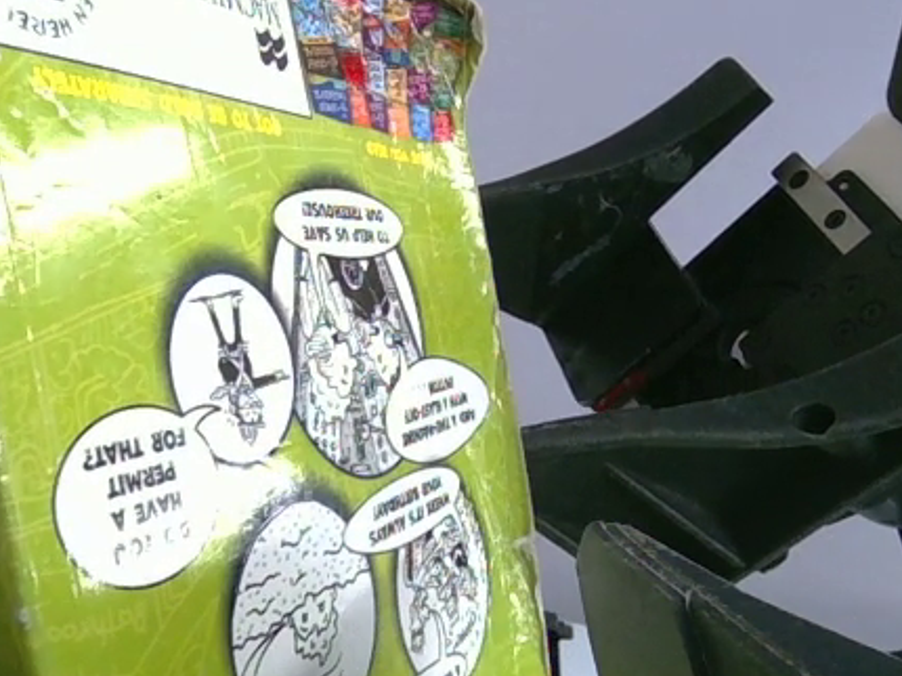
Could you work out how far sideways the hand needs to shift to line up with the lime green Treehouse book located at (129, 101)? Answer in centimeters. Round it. 2 cm to the left
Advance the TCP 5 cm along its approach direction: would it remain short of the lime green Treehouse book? no
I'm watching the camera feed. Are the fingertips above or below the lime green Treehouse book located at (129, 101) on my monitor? below
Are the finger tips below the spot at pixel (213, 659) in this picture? no
